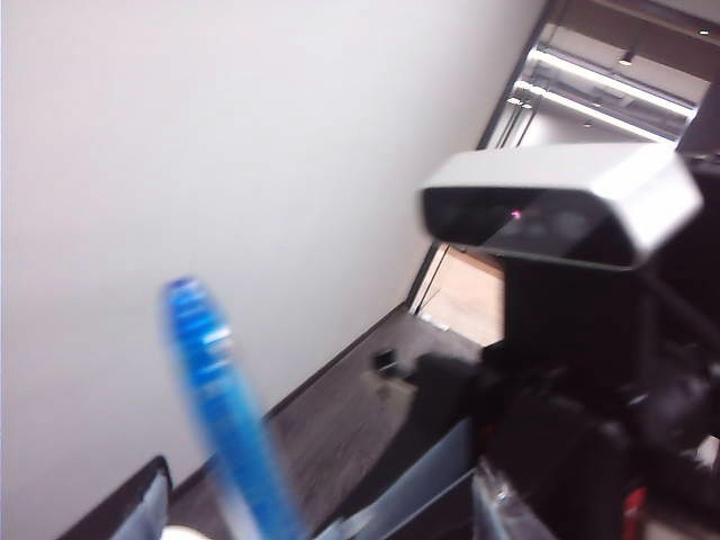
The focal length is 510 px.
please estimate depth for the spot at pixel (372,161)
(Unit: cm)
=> The camera is 143.7cm from the spot at pixel (372,161).
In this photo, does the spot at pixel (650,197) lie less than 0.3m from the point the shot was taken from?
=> Yes.
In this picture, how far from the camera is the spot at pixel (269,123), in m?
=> About 0.951m from the camera.
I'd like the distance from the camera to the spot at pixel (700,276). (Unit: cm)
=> The spot at pixel (700,276) sits about 18.2cm away.
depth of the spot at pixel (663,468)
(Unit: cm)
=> It's about 14.4cm away.
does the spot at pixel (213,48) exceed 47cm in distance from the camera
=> Yes.
